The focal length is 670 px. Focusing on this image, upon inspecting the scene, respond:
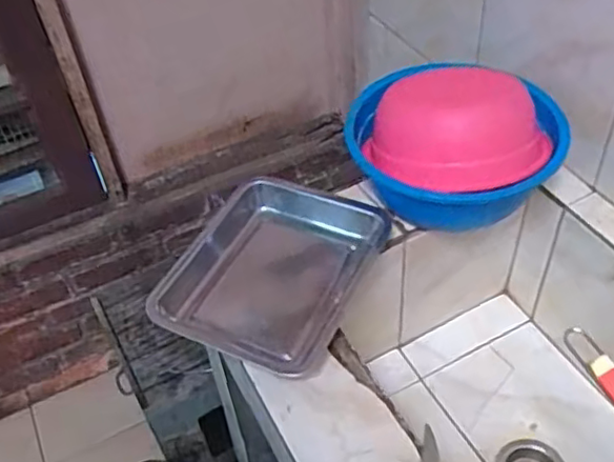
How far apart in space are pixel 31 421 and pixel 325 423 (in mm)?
1254

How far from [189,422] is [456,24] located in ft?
3.072

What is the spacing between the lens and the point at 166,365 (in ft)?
4.430

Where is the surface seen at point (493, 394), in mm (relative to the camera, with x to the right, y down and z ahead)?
(309, 270, 1103)

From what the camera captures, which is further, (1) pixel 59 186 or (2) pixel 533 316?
(1) pixel 59 186

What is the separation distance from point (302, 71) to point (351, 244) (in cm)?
76.4

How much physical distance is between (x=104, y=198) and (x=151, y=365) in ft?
1.329

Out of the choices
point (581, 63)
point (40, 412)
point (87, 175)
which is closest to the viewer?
point (581, 63)

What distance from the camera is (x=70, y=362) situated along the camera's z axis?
5.561 ft

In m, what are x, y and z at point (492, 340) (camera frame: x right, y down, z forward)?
(0.323, 0.190, 1.159)

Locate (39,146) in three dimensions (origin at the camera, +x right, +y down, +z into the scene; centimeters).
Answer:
(-57.5, -18.1, 142.9)

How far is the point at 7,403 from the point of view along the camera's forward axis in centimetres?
169.9

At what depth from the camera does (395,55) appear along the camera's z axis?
1.473 meters

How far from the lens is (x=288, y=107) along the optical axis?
162.4 cm

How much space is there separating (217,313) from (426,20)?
765 millimetres

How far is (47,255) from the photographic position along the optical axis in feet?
4.906

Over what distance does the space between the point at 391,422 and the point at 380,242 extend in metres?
0.267

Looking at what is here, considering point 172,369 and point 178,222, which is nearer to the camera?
point 172,369

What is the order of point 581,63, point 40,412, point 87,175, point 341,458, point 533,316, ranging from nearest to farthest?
1. point 341,458
2. point 581,63
3. point 533,316
4. point 87,175
5. point 40,412

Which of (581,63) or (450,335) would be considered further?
(450,335)

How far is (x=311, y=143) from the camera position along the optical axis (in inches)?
65.13

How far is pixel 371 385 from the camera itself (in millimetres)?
817

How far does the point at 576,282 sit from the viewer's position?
1035mm
